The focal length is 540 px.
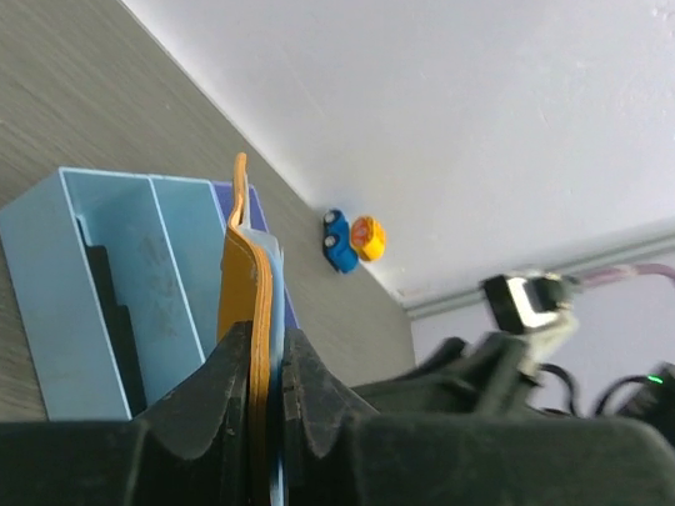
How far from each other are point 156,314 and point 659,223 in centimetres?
86.9

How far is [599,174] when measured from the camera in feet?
2.71

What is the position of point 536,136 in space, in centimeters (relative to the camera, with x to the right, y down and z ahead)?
(26.2, -15.4, 75.6)

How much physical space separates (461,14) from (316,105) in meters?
0.19

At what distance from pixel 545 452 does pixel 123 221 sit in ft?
1.19

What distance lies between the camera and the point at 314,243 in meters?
0.77

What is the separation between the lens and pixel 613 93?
27.91 inches

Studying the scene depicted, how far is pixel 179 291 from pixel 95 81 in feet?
0.74

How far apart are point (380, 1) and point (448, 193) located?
0.33 metres

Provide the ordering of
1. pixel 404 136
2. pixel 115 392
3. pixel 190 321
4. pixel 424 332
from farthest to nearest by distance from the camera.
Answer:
pixel 424 332 > pixel 404 136 > pixel 190 321 > pixel 115 392

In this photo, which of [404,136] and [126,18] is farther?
[404,136]

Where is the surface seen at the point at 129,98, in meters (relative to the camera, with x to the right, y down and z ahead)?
(-0.193, -0.143, 0.483)

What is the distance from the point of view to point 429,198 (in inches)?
33.04

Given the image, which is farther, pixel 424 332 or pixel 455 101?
pixel 424 332

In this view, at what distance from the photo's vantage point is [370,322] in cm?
87.3

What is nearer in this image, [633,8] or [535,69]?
[633,8]

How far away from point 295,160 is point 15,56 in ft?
1.36

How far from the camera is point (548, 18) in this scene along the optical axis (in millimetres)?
617

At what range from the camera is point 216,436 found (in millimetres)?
70

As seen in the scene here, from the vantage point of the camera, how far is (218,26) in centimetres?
58.0

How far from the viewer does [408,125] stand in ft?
2.36

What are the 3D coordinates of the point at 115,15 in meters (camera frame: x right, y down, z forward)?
(-0.214, -0.230, 0.503)

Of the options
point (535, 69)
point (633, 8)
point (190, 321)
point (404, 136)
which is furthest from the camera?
point (404, 136)
